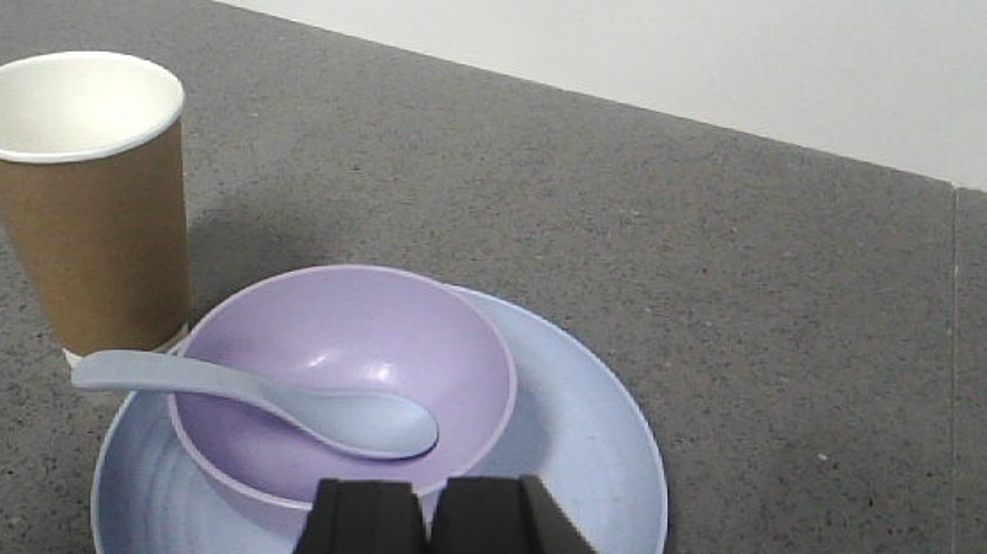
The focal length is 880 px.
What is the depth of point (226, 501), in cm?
32.5
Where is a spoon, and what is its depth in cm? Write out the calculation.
Pixel: (341, 414)
Edges: (71, 370), (437, 435)
Size in the image = √((437 − 71)² + (435 − 370)²) = 372 px
Actual size ≈ 15.3 cm
Depth = focal length × actual size / size in the image = 880 × 15.3 / 372 = 36.2 cm
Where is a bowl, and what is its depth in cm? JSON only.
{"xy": [377, 340], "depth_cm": 40.7}
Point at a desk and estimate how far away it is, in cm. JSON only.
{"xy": [783, 304], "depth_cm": 49.2}
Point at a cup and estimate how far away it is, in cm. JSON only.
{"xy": [82, 205], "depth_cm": 34.7}
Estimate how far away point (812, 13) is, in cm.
57.9
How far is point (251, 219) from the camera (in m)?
0.528
